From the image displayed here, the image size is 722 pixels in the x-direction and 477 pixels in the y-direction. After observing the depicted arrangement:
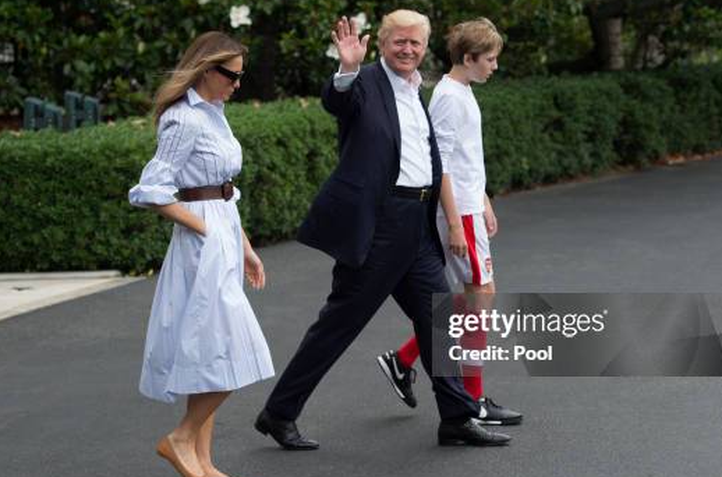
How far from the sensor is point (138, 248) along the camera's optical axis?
12464mm

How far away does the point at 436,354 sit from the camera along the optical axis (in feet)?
23.9

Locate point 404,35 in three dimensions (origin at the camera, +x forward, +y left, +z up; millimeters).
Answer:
(6994, -175, 806)

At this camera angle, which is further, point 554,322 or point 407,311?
point 554,322

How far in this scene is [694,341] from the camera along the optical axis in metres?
9.90

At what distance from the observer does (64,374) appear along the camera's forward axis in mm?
9057

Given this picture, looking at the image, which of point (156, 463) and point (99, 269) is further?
point (99, 269)

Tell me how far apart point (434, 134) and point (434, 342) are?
0.86 m

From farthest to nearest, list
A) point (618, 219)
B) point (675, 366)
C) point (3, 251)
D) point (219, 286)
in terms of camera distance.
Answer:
point (618, 219), point (3, 251), point (675, 366), point (219, 286)

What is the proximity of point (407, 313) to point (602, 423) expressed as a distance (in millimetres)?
1069

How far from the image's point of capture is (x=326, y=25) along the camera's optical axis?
58.9 feet

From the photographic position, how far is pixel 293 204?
1439 cm

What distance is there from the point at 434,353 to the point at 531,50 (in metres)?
13.5

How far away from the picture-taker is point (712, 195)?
1787cm

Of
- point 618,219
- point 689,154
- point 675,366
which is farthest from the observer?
point 689,154

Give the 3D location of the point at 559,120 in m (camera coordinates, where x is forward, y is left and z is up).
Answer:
(19.70, -2.22, 1.32)

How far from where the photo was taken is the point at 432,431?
7687mm

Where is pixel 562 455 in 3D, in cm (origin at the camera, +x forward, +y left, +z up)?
(718, -82, -88)

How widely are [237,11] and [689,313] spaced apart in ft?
26.3

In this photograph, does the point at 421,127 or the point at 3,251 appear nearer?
the point at 421,127

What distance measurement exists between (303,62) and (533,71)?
357cm

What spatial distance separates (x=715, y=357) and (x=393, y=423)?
2.34m

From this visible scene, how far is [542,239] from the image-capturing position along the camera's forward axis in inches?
565
